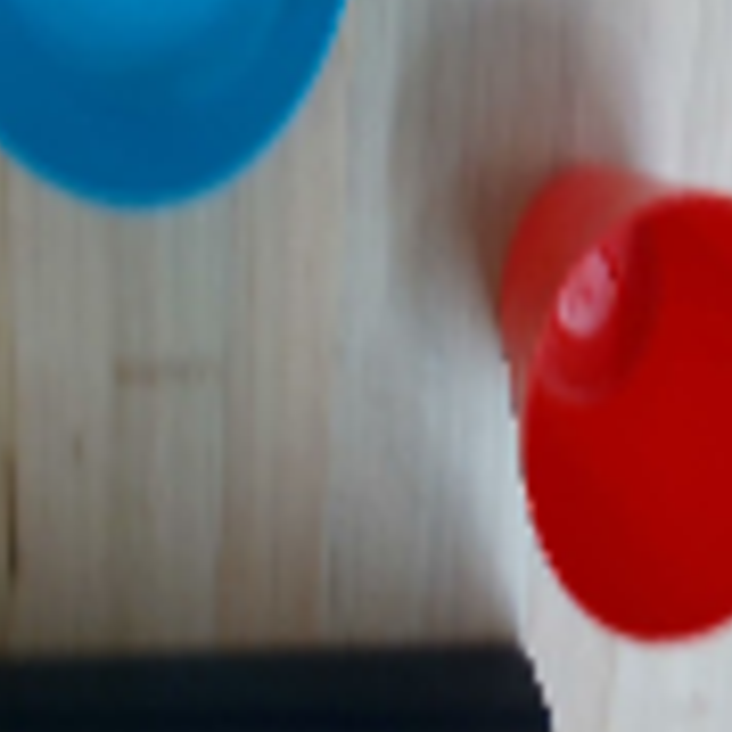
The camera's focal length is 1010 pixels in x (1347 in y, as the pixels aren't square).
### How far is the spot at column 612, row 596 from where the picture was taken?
approx. 23.3cm

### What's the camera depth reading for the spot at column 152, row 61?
approx. 26.4cm

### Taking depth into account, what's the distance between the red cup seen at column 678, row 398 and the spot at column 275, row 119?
approx. 12.0cm

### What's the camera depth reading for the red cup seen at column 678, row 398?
approx. 27.3cm

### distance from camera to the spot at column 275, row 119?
approx. 25.4cm

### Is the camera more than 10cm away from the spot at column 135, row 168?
yes

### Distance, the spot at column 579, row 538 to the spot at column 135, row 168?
approx. 12.9cm

